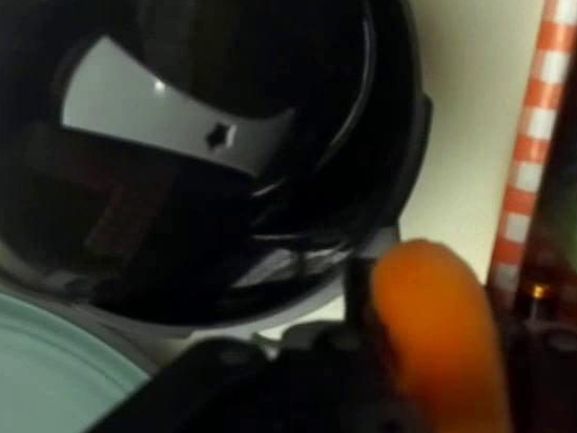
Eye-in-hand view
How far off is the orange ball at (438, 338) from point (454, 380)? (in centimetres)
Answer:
0.9
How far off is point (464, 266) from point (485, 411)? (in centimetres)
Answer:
3.6
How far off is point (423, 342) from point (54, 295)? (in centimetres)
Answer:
9.0
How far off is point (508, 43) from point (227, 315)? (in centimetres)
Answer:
12.7
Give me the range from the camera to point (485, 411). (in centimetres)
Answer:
12.6
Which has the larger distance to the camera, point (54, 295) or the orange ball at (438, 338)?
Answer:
point (54, 295)
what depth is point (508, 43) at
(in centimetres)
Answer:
24.5
